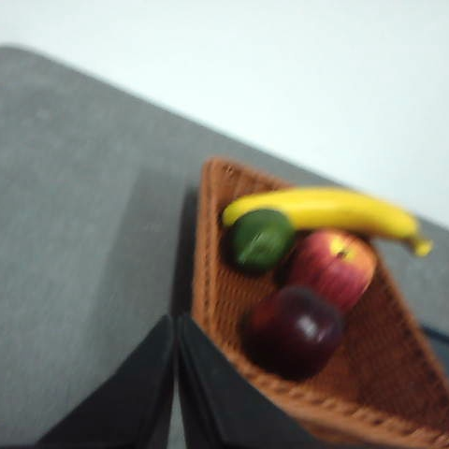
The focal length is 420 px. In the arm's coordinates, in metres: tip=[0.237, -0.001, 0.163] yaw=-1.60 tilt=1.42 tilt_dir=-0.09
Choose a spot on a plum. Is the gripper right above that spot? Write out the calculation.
Plum: pixel (296, 329)
Spot straight below the gripper: below the picture
Offset right in the picture ≈ 0.116 m
Offset up in the picture ≈ 0.120 m
Picture right, in the arm's axes = (cos(yaw), sin(yaw)) = (cos(-1.60), sin(-1.60)) = (-0.029, -1.000)
Picture up, in the arm's axes = (-sin(yaw), cos(yaw)) = (1.000, -0.029)
Move = offset right · picture right + offset up · picture up = 0.116 · (-0.029, -1.000) + 0.120 · (1.000, -0.029) = (0.117, -0.119) m
Target = tip + move = (0.237, -0.001) + (0.117, -0.119) = (0.354, -0.120) m
Distance to move = √(0.117² + (-0.119)²) = 0.167 m
Lined up (within 0.02 m)? 0.167 ≥ 0.02, so no
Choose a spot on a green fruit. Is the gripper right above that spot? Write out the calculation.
Green fruit: pixel (260, 239)
Spot straight below the gripper: below the picture
Offset right in the picture ≈ 0.107 m
Offset up in the picture ≈ 0.226 m
Picture right, in the arm's axes = (cos(yaw), sin(yaw)) = (cos(-1.60), sin(-1.60)) = (-0.029, -1.000)
Picture up, in the arm's axes = (-sin(yaw), cos(yaw)) = (1.000, -0.029)
Move = offset right · picture right + offset up · picture up = 0.107 · (-0.029, -1.000) + 0.226 · (1.000, -0.029) = (0.223, -0.114) m
Target = tip + move = (0.237, -0.001) + (0.223, -0.114) = (0.460, -0.115) m
Distance to move = √(0.223² + (-0.114)²) = 0.250 m
Lined up (within 0.02 m)? 0.250 ≥ 0.02, so no
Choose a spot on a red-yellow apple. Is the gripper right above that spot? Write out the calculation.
Red-yellow apple: pixel (332, 267)
Spot straight below the gripper: below the picture
Offset right in the picture ≈ 0.161 m
Offset up in the picture ≈ 0.196 m
Picture right, in the arm's axes = (cos(yaw), sin(yaw)) = (cos(-1.60), sin(-1.60)) = (-0.029, -1.000)
Picture up, in the arm's axes = (-sin(yaw), cos(yaw)) = (1.000, -0.029)
Move = offset right · picture right + offset up · picture up = 0.161 · (-0.029, -1.000) + 0.196 · (1.000, -0.029) = (0.191, -0.167) m
Target = tip + move = (0.237, -0.001) + (0.191, -0.167) = (0.428, -0.168) m
Distance to move = √(0.191² + (-0.167)²) = 0.254 m
Lined up (within 0.02 m)? 0.254 ≥ 0.02, so no
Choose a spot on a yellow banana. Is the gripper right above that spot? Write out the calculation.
Yellow banana: pixel (318, 211)
Spot straight below the gripper: below the picture
Offset right in the picture ≈ 0.175 m
Offset up in the picture ≈ 0.290 m
Picture right, in the arm's axes = (cos(yaw), sin(yaw)) = (cos(-1.60), sin(-1.60)) = (-0.029, -1.000)
Picture up, in the arm's axes = (-sin(yaw), cos(yaw)) = (1.000, -0.029)
Move = offset right · picture right + offset up · picture up = 0.175 · (-0.029, -1.000) + 0.290 · (1.000, -0.029) = (0.285, -0.183) m
Target = tip + move = (0.237, -0.001) + (0.285, -0.183) = (0.522, -0.184) m
Distance to move = √(0.285² + (-0.183)²) = 0.339 m
Lined up (within 0.02 m)? 0.339 ≥ 0.02, so no
